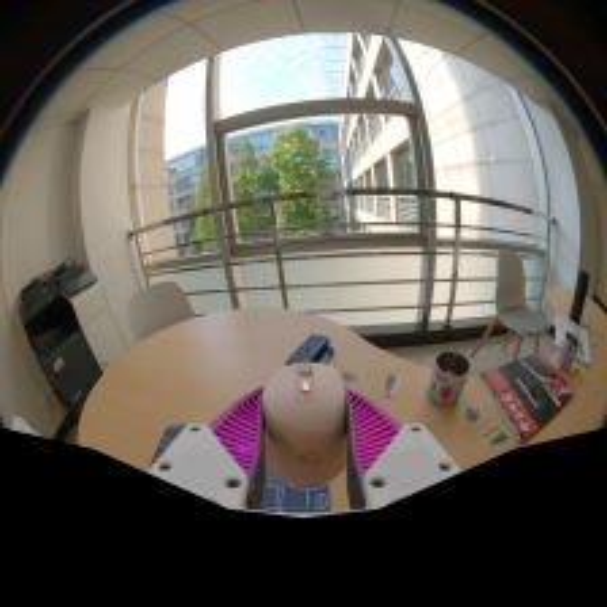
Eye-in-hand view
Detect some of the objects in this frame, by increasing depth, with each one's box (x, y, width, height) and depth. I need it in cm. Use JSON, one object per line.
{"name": "small sticker", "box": [461, 406, 24, 17], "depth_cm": 30.9}
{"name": "metal tin can", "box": [425, 352, 47, 57], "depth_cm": 37.0}
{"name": "small sticker", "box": [385, 374, 16, 24], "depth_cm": 43.4}
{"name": "small sticker", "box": [339, 369, 24, 19], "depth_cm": 47.4}
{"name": "dark blue case", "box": [287, 333, 41, 33], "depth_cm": 53.3}
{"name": "white chair", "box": [127, 282, 68, 59], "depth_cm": 107.0}

